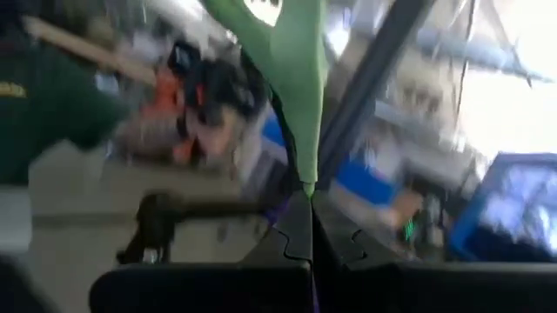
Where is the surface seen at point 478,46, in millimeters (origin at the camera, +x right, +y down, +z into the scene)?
(1894, -1079, 2681)

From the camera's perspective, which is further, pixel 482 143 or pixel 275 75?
pixel 482 143

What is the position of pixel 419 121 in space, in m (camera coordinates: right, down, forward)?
(1.479, -0.395, 3.001)

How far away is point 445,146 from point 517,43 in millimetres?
1112

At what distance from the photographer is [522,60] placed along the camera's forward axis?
2565 millimetres

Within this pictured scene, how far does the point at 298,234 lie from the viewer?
7.1 cm

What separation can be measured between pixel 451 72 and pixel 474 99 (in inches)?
14.18

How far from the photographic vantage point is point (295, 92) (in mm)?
102

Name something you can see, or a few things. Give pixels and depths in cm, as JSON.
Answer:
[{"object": "broad green leaf", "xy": [291, 52], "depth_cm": 9.9}]

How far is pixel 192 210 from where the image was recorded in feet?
1.73

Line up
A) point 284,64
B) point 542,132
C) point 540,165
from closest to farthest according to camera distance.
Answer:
point 284,64, point 540,165, point 542,132

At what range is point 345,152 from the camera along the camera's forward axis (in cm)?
34.6

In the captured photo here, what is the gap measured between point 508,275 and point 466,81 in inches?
135.61

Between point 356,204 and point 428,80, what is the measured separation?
1.87 metres

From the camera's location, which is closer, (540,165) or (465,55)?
(540,165)

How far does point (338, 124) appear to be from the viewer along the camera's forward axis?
34.3 centimetres

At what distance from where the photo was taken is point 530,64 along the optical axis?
8.407 ft

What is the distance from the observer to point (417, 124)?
9.864 feet
